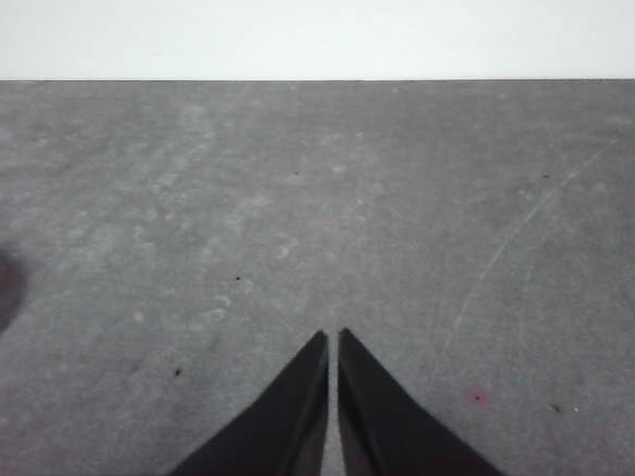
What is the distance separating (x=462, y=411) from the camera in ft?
0.803

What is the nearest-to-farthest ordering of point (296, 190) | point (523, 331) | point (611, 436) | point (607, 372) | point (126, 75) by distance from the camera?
point (611, 436), point (607, 372), point (523, 331), point (296, 190), point (126, 75)

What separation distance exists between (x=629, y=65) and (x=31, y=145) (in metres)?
0.772

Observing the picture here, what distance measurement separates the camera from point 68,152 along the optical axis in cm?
52.9

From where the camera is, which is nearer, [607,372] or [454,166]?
[607,372]

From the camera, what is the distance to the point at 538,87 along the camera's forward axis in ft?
2.146

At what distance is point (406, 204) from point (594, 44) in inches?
17.85

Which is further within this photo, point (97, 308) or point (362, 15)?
point (362, 15)

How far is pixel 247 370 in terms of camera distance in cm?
27.1

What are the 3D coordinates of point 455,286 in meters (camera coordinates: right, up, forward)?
(0.092, -0.032, 0.324)

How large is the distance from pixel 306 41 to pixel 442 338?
53.4cm

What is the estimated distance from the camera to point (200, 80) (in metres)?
0.735

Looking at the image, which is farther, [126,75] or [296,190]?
[126,75]

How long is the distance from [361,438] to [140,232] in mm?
342

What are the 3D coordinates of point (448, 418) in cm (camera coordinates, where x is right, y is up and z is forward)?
(6.5, -8.9, 24.2)

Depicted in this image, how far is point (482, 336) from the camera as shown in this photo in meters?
0.286

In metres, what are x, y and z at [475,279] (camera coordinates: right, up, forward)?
(0.108, -0.028, 0.329)

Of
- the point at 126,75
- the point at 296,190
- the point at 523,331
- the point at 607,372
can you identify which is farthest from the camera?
the point at 126,75

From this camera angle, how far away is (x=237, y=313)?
1.019ft

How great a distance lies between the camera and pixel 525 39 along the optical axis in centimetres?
66.0

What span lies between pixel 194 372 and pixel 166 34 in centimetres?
58.2

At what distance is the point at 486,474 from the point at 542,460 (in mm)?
187

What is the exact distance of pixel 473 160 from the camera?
48.0cm
